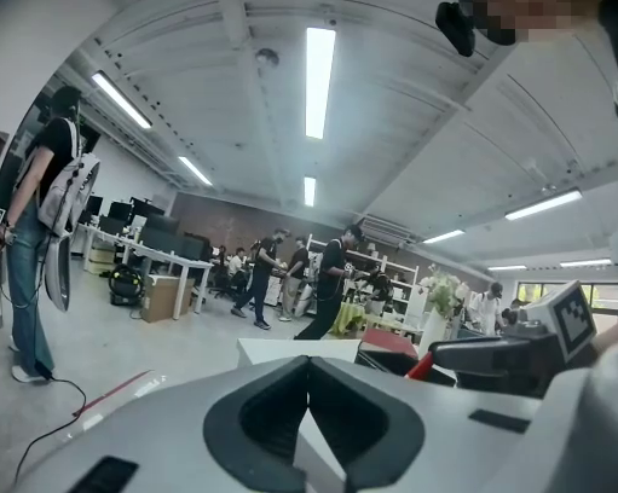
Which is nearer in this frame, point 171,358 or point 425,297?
point 171,358

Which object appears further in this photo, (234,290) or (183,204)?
(183,204)

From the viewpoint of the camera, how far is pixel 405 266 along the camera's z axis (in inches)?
178.37

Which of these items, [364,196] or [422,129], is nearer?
[422,129]

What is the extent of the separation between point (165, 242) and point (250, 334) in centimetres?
164.3

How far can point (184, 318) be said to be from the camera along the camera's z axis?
1.96 meters

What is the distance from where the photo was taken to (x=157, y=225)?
2039mm

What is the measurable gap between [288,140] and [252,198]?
7.857 feet

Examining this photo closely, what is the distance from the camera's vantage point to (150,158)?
131.18 inches

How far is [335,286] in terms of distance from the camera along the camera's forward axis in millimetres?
1899

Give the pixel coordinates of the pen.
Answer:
(422, 364)

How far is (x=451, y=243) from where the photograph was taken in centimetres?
424.0

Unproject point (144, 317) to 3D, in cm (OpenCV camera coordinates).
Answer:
(-179.6, 72.1, 147.9)

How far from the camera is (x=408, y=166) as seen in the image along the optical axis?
225.3cm

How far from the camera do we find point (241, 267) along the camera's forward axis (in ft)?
12.44

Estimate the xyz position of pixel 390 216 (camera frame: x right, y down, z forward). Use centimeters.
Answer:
(197.3, -75.1, 429.8)

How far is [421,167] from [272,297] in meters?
3.97

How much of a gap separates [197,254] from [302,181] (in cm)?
264.9
